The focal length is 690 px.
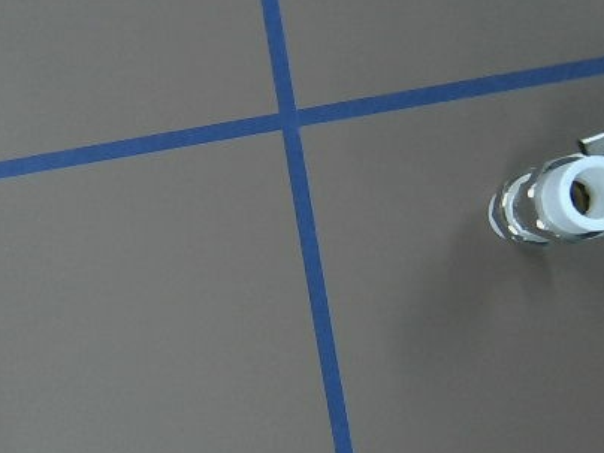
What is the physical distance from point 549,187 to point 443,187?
0.094 metres

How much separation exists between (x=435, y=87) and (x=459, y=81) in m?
0.014

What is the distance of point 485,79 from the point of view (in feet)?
1.384

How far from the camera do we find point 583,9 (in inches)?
16.81

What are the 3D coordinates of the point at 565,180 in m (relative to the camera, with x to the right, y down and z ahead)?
(0.117, -0.021, 0.325)

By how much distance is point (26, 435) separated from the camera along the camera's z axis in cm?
39.8

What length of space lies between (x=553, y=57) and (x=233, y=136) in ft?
0.631

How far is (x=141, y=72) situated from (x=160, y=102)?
0.070 feet

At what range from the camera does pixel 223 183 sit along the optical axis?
0.411 metres

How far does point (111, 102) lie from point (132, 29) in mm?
46

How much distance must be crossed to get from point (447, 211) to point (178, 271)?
0.532 ft

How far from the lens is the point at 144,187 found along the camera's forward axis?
16.06 inches

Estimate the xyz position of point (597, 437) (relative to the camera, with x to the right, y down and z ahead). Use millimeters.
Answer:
(171, 123, 418)

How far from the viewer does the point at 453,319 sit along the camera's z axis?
416mm

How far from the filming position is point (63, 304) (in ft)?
1.321

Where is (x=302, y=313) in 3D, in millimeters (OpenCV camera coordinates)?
(0, 51, 410)

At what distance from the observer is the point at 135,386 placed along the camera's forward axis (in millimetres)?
403

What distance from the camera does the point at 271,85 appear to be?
414 millimetres
